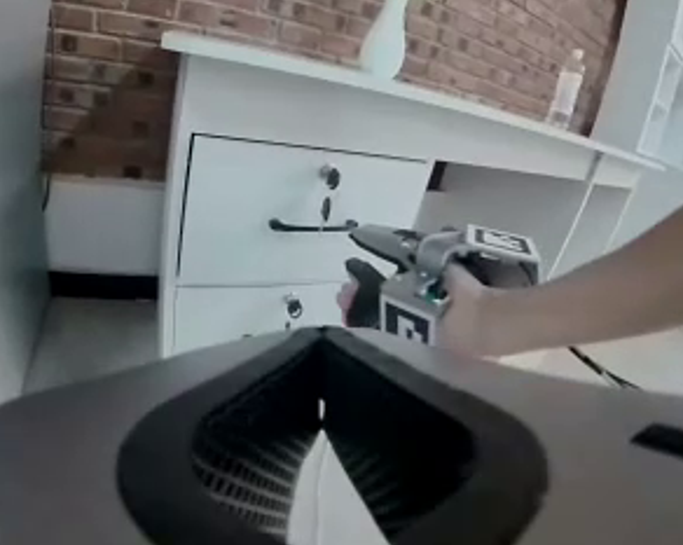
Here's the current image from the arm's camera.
(1) Looking at this photo, is the spot at (279, 342) or the spot at (256, 323) farther from where the picture was taken?
Solution: The spot at (256, 323)
(2) is the spot at (288, 345) more distant from the lens than the spot at (31, 314)
Write 1 for yes and 0 for no.
Solution: 0
(3) Determine the distance from the spot at (279, 342) to the spot at (19, 370).
Solution: About 80.7 centimeters
(4) is the spot at (22, 293) further away than 34 centimeters from cam
Write 1 for yes and 0 for no.
Solution: 1
(5) Which has the lower depth value, the spot at (19, 370) or the spot at (176, 316)?
Solution: The spot at (176, 316)
